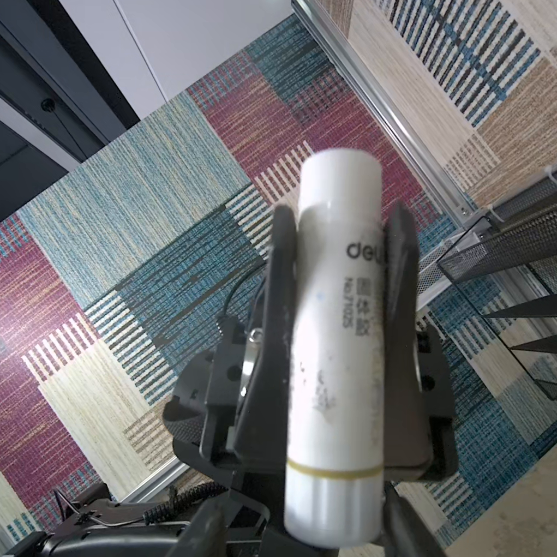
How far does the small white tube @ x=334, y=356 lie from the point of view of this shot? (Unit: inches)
roughly 3.5 in
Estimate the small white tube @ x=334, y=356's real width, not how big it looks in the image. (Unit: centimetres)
roughly 2.4 cm
